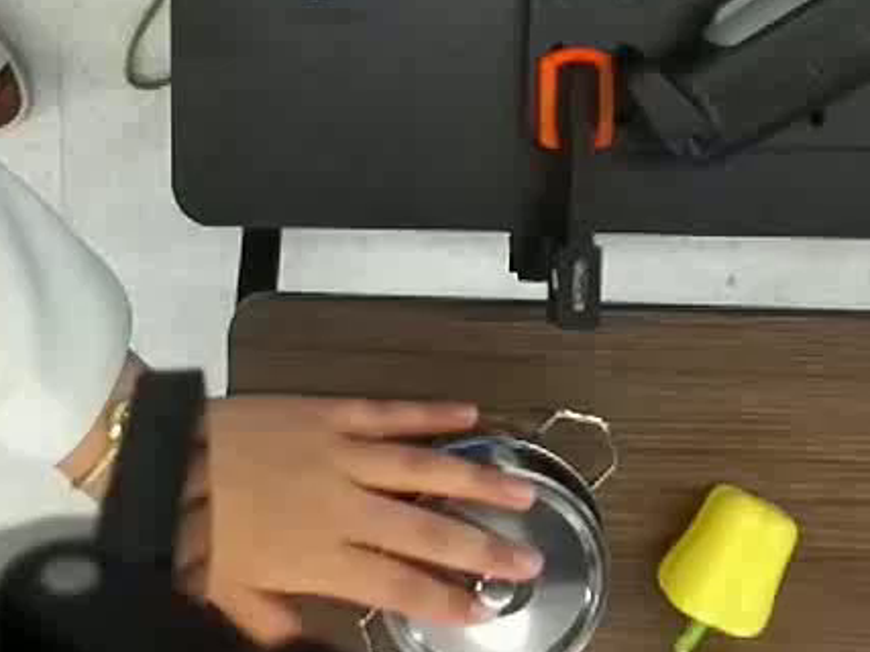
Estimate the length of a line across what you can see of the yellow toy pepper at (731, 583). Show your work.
Physical size ≈ 4.8 cm
Endpoints: (671, 549), (772, 606)
Size in pixels = √((772 − 671)² + (606 − 549)²) = 116 px
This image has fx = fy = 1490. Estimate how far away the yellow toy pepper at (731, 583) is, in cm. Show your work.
Depth = focal length × physical size / size in pixels = 1490 × 4.8 / 116 = 61.7 cm
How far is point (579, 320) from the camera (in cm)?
60.4
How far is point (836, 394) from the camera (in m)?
0.666
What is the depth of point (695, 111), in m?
0.549
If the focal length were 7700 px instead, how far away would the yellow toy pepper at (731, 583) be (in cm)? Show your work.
Depth = focal length × physical size / size in pixels = 7700 × 4.8 / 116 = 318.6 cm
